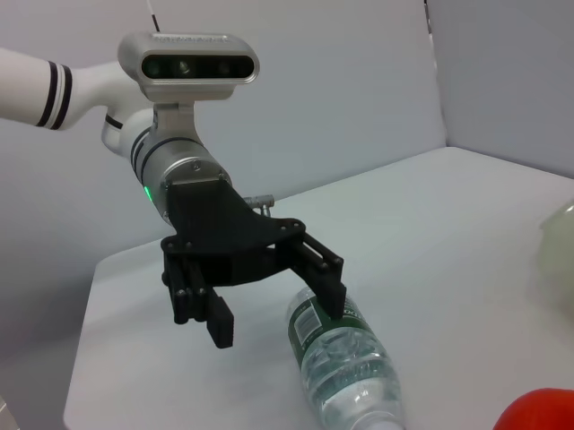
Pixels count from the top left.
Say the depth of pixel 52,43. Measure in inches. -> The camera is 28.9in from pixel 52,43.
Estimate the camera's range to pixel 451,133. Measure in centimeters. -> 89.8cm.
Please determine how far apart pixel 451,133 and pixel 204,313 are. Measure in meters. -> Somewhere around 0.729m.
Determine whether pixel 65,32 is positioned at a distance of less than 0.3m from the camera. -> No.
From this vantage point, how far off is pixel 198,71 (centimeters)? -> About 35.9cm from the camera.
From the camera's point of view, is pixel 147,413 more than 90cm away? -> No.
